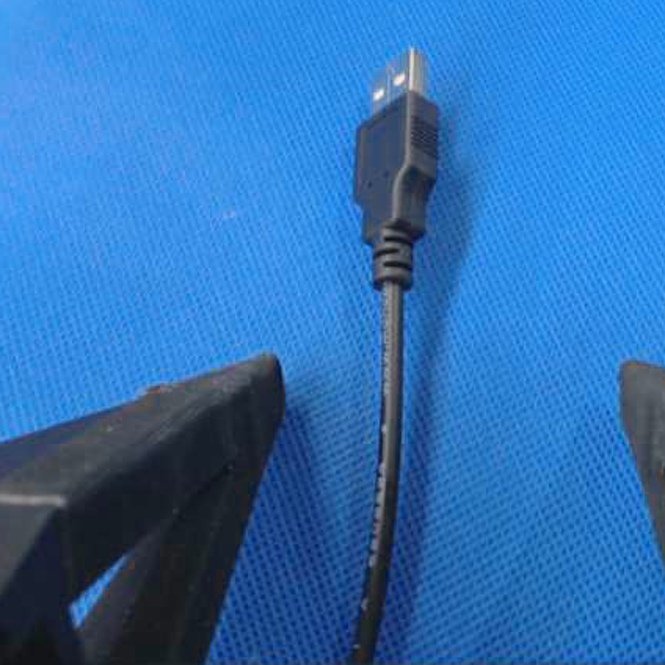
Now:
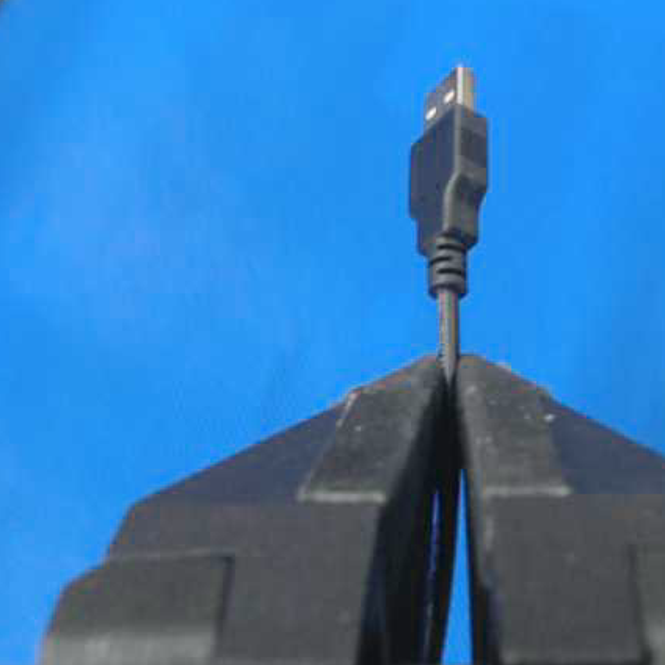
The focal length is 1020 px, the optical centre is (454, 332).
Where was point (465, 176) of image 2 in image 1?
moved
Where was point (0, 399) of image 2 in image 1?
out of view
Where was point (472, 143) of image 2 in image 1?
moved
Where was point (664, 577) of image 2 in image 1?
on the gripper
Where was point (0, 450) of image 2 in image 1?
out of view
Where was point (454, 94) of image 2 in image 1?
moved
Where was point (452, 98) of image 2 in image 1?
moved
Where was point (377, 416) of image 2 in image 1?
on the gripper
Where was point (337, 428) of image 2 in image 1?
on the gripper
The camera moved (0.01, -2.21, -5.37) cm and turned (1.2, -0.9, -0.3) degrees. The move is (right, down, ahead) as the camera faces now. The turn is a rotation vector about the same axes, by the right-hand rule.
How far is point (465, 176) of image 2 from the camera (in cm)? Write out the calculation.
Match in image 1: it moved, so can't triangulate
Depth by eye ≈ 14.9 cm
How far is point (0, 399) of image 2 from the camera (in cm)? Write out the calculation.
Match in image 1: out of view, so can't triangulate
Depth by eye ≈ 22.5 cm
